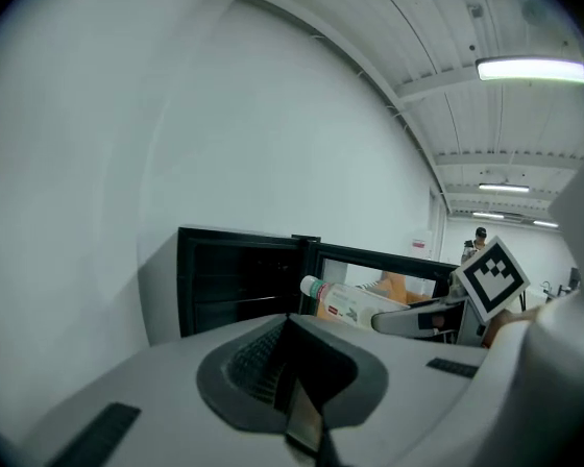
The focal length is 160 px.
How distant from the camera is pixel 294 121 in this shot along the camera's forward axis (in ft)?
2.689

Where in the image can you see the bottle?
[355,301]

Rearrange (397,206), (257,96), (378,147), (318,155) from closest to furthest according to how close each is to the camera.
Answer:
(257,96) → (318,155) → (378,147) → (397,206)

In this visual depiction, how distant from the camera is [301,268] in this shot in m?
0.482

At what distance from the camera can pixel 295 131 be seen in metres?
0.830

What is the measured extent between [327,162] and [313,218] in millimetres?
399

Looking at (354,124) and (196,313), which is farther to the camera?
(354,124)

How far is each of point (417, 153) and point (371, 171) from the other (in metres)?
1.820

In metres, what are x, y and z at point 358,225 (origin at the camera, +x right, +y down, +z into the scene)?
(0.539, -0.065, 1.239)

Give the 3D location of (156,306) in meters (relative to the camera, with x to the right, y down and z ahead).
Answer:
(-0.591, 0.323, 0.517)

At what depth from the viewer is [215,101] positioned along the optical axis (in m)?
0.564

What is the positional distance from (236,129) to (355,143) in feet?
3.128

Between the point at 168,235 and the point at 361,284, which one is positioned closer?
the point at 168,235

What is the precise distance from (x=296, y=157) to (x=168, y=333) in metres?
1.135

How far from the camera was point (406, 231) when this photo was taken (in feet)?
6.282

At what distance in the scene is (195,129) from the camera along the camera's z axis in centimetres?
54.1

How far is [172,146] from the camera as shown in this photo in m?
0.497

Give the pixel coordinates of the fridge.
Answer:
(235, 286)

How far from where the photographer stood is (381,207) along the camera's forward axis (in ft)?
4.735
